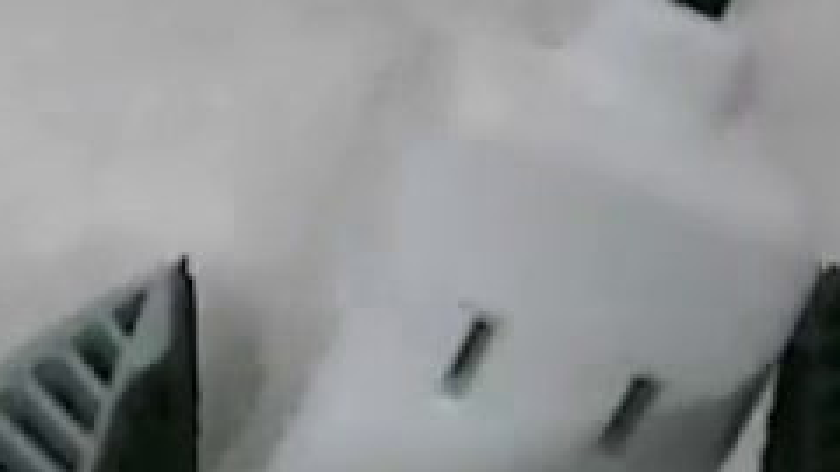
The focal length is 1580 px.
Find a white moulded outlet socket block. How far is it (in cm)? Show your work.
Pixel: (575, 274)
Endpoints: (346, 259), (719, 460)
Size in pixels = √((719 - 346)² + (460 - 259)²) = 424 px
Physical size ≈ 3.1 cm
Distance = focal length × physical size / size in pixels = 1580 × 3.1 / 424 = 11.6 cm
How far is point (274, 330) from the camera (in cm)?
13.0
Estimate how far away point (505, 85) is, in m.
0.11
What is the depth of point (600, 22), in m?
0.12
